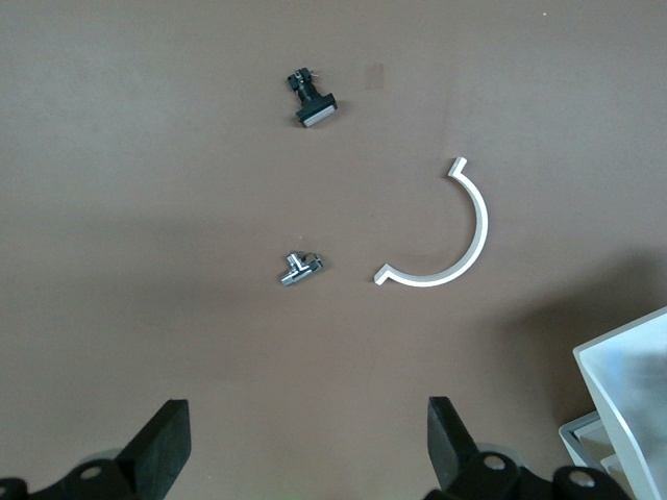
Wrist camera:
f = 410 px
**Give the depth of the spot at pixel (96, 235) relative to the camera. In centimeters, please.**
54.6 centimeters

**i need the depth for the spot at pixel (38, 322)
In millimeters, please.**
573 millimeters

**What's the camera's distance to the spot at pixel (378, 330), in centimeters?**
57.1 centimeters

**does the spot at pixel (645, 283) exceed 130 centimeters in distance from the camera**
nope

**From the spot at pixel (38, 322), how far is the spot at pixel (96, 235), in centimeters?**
16.1 centimeters

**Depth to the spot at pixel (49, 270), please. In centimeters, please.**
55.7 centimeters

